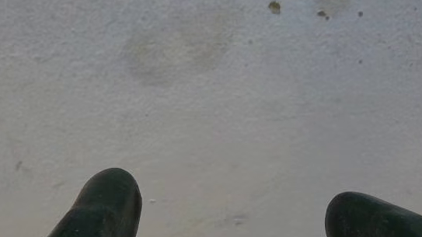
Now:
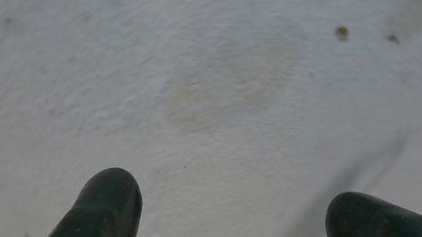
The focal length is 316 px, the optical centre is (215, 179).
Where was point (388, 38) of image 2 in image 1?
[318, 14]
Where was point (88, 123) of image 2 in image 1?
[67, 71]
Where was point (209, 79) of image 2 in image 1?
[163, 41]
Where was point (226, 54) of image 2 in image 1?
[176, 20]
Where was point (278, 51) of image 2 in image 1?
[220, 20]
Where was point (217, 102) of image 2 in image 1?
[170, 61]
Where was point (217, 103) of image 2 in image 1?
[170, 61]
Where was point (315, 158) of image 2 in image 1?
[261, 117]
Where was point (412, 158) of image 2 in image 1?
[354, 125]
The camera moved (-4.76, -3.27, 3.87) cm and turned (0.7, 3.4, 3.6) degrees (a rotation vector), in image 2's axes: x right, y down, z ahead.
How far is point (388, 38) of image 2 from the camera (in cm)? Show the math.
In image 1: (318, 14)
Lens distortion: small
With the camera's turn undone = (318, 14) rotated by (-0.7, -3.4, -3.6) degrees = (287, 16)
Shift in x = 287 - 388 = -101 px
Pixels from centre = 287 - 215 = 72 px
Depth = (focal length · move right - pixels from centre · move ahead) / shift = (316 · (-4.76) - 72 · 3.87) / (-101) = (-1504.16 - 278.64) / (-101) = -1782.8 / (-101) = 17.7 cm
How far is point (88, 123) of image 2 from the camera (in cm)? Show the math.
In image 1: (67, 71)
Lens distortion: small
With the camera's turn undone = (67, 71) rotated by (-0.7, -3.4, -3.6) degrees = (37, 82)
Shift in x = 37 - 88 = -51 px
Pixels from centre = 37 - 215 = -178 px
Depth = (focal length · move right - pixels from centre · move ahead) / shift = (316 · (-4.76) - (-178) · 3.87) / (-51) = (-1504.16 - (-688.86)) / (-51) = -815.3 / (-51) = 16.0 cm
